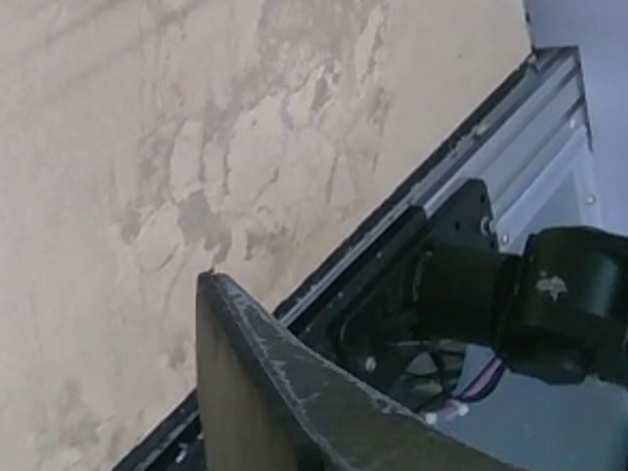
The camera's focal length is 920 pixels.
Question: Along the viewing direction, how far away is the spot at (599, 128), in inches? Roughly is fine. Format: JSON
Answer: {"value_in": 35}

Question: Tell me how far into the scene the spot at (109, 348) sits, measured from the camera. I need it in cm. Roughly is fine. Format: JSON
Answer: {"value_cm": 45}

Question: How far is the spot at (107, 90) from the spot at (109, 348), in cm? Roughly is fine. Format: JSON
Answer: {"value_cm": 13}

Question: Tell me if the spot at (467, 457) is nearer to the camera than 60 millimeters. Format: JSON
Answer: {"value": false}

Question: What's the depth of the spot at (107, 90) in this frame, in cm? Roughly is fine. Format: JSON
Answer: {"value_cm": 43}

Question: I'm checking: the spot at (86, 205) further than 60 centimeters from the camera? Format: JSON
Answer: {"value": false}

